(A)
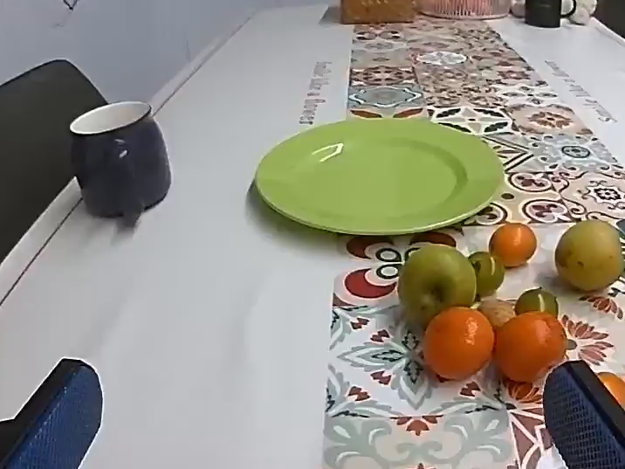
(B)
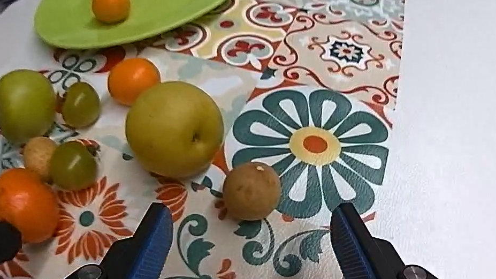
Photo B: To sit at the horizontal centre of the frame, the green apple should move right.
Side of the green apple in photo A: right.
